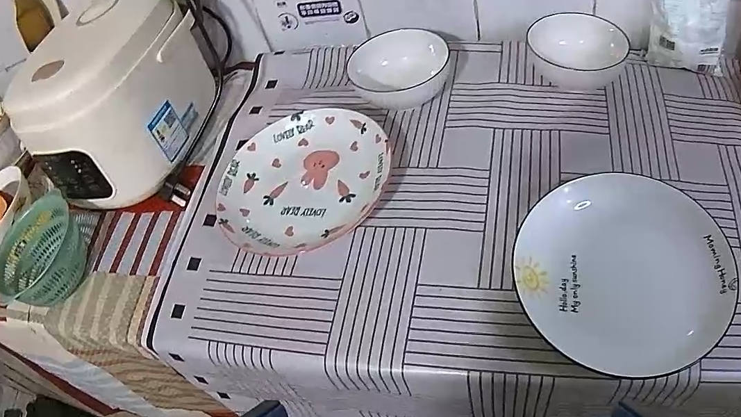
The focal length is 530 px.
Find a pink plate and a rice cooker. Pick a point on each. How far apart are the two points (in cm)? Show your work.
Pink plate: at (305, 183), depth ~ 56.4 cm
Rice cooker: at (112, 96), depth ~ 46.4 cm
Gap in the image plane ~ 22.8 cm
Depth gap = 56.4 - 46.4 = 10.0 cm
Distance = sqrt(gap in the image plane**2 + depth gap**2) = sqrt(22.8**2 + 10.0**2) = 24.9 cm
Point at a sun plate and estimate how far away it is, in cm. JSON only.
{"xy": [626, 276], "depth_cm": 46.5}
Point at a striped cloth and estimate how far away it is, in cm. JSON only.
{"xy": [425, 301], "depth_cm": 48.1}
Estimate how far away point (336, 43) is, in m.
0.665
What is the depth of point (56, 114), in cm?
43.4
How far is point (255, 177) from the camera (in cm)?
57.5
